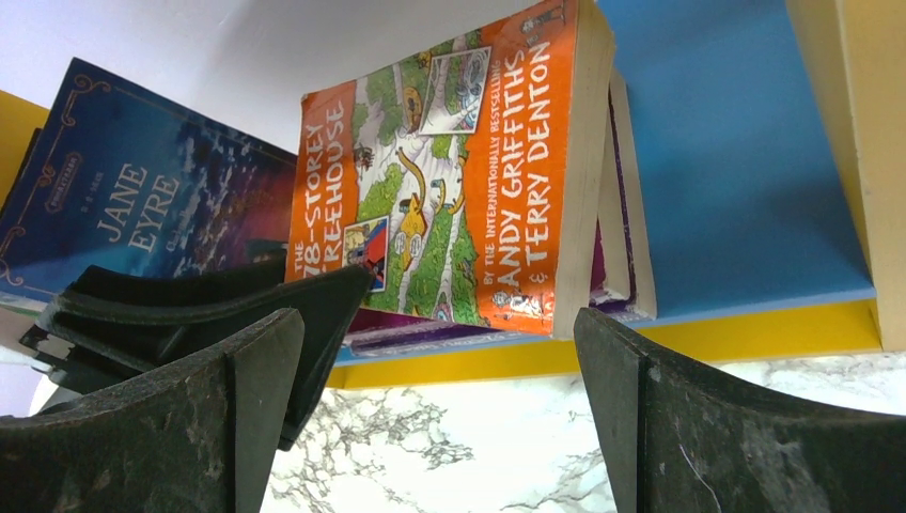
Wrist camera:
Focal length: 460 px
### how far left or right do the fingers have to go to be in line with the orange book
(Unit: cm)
0.6 centimeters to the right.

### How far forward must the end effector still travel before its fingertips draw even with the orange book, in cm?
Around 9.1 centimeters forward.

